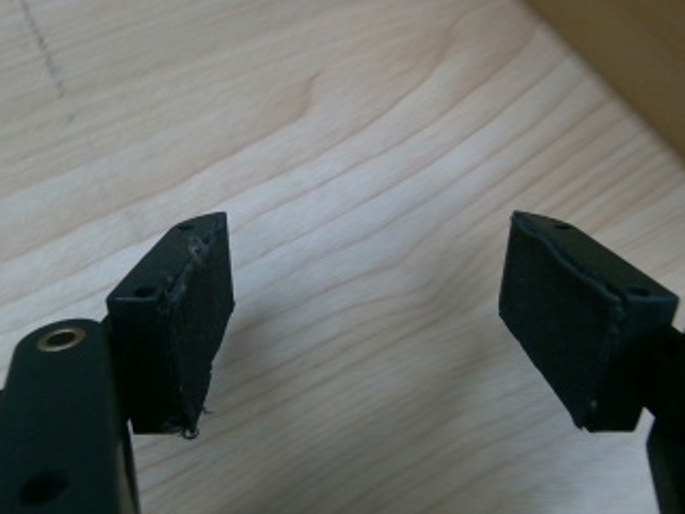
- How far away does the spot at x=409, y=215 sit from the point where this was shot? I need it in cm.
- 12.3 cm
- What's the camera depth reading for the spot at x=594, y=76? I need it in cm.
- 14.6 cm
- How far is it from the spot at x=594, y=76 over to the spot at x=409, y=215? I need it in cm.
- 8.0 cm
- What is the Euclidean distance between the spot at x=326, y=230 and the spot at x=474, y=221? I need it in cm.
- 3.9 cm
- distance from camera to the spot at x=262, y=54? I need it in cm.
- 14.7 cm
